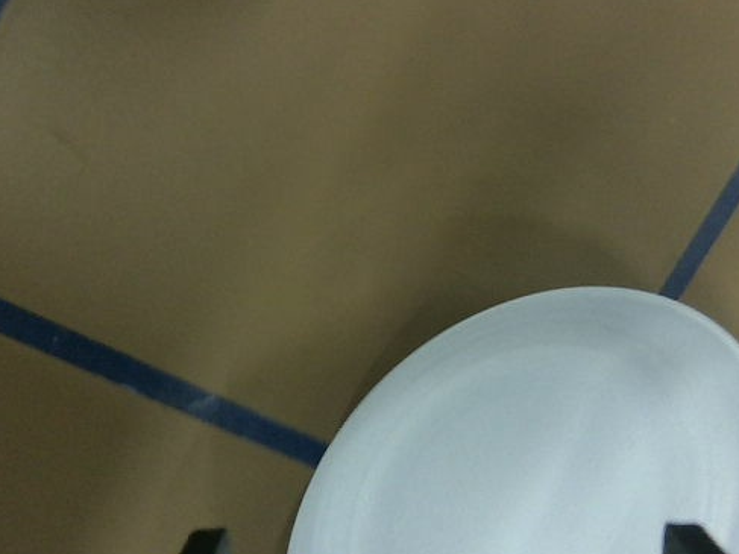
1. Please tell me the depth of the spot at pixel (583, 545) as seen from the camera. Give it in inches. No need to be exact.
11 inches
2. Checking: how far is the spot at pixel (141, 67) from my camera right now, in inches? No need to be exact.
8 inches
3. Estimate how far from the lens the spot at pixel (548, 234) is. Give it in inches. No need to be exact.
10 inches
4. Camera distance of the spot at pixel (55, 293), in inches? No need to be exact.
9 inches
